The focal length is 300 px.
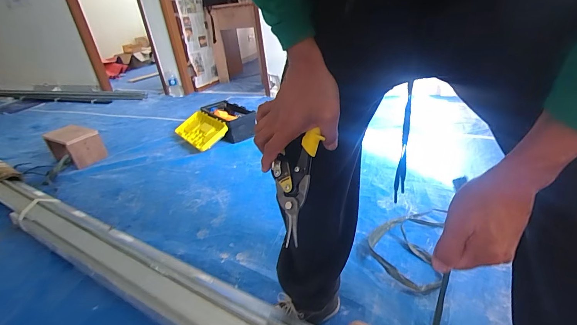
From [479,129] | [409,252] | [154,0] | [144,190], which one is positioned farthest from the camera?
[154,0]

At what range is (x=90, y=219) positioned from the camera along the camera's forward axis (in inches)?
40.76

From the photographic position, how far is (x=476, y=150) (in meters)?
1.390

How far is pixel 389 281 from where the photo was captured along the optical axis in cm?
80.4

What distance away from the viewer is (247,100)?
7.729 ft

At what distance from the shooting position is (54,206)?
44.57 inches

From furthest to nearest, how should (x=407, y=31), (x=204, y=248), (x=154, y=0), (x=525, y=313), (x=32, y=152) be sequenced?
(x=154, y=0), (x=32, y=152), (x=204, y=248), (x=525, y=313), (x=407, y=31)

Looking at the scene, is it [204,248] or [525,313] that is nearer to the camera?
[525,313]

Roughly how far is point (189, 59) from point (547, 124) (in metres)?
2.697

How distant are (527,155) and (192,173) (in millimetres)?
1342

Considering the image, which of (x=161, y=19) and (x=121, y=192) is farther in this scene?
(x=161, y=19)

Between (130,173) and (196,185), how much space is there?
0.435m

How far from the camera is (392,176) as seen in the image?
1251mm

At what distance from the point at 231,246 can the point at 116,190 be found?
73.2cm

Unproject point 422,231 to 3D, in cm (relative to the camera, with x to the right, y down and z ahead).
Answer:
(43.0, 22.3, 95.1)

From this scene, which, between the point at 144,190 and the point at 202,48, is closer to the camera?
the point at 144,190

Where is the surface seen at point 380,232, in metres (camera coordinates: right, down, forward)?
(0.302, 0.228, 0.967)

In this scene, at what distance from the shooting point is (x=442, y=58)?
399 millimetres

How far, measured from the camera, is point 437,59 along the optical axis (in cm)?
40.2

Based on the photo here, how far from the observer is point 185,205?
4.002 ft

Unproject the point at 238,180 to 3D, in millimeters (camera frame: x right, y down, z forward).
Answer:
(-230, 80, 1350)

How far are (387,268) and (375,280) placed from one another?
0.050 m

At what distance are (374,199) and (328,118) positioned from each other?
2.580 feet
